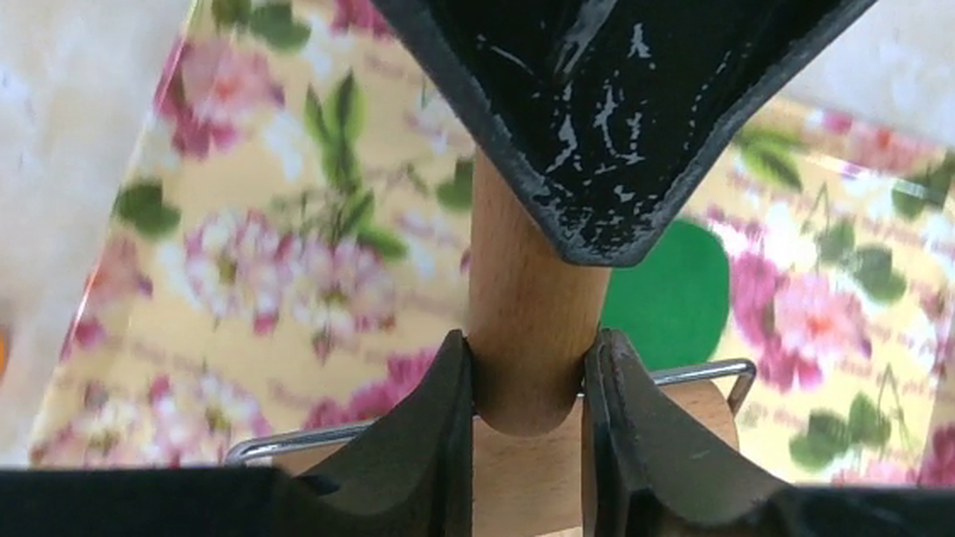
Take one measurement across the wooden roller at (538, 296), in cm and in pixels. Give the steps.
Real size ≈ 2.2 cm
Edges: (469, 293), (603, 299)
Size in the image = √((603 − 469)² + (299 − 293)²) = 134 px
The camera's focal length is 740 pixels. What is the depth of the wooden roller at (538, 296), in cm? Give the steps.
Depth = focal length × real size / size in the image = 740 × 2.2 / 134 = 12.1 cm
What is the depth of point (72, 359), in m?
0.241
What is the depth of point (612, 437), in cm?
9.9
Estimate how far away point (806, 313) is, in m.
0.257
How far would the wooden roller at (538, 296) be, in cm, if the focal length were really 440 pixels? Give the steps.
Depth = focal length × real size / size in the image = 440 × 2.2 / 134 = 7.2 cm
